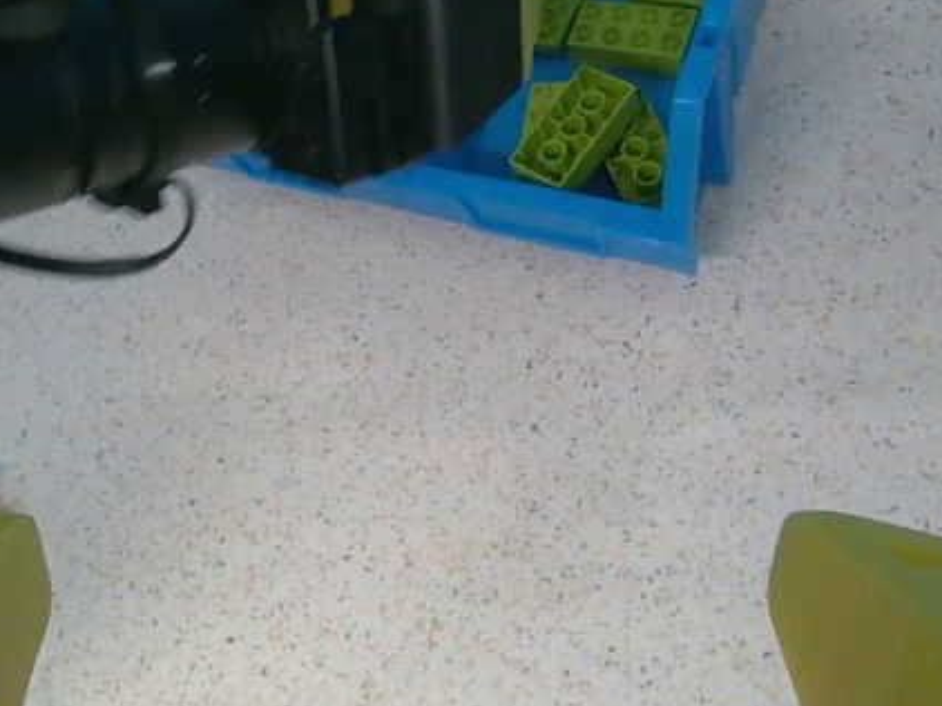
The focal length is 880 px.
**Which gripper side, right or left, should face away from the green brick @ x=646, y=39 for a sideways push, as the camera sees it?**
Left

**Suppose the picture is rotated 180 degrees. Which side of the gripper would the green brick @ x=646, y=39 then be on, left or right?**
Left

